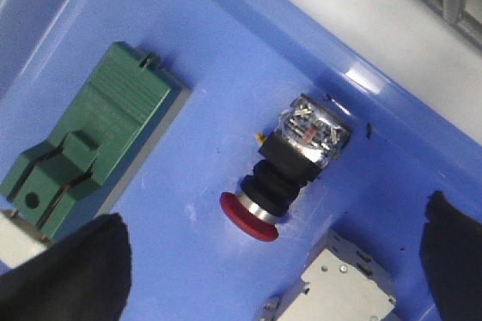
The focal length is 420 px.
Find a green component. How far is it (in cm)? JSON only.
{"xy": [62, 180], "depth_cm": 22.4}
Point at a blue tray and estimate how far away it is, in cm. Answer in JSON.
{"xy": [247, 51], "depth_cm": 24.2}
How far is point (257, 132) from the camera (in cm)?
24.5
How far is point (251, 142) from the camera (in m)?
0.25
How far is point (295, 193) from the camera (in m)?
0.22
